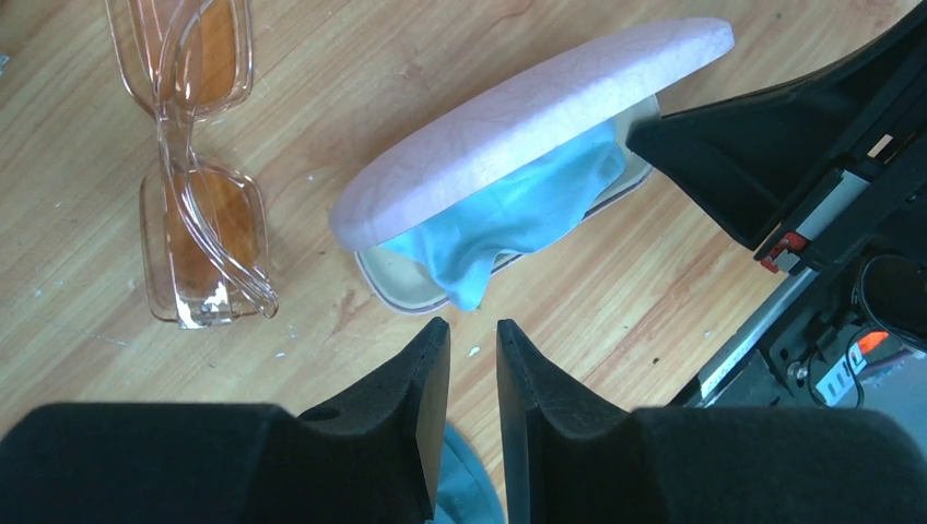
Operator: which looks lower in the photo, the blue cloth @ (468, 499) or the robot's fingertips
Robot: The blue cloth @ (468, 499) is lower in the photo.
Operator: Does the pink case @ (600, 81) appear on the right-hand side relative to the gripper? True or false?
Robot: True
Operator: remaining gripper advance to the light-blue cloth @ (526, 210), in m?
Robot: In the gripper's forward direction, the gap from the tips to the light-blue cloth @ (526, 210) measures 0.087 meters.
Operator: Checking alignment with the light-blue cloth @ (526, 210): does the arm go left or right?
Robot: For alignment with the light-blue cloth @ (526, 210), the direction of travel is right.
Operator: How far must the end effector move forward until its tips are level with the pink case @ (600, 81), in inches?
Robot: The approach-axis offset between the TCP and the pink case @ (600, 81) is 2.3 inches.
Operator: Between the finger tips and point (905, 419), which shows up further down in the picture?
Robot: Point (905, 419) is further down in the picture.
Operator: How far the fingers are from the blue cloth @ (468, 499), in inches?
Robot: Distance from the claw tips to the blue cloth @ (468, 499) is estimated at 6.4 inches.
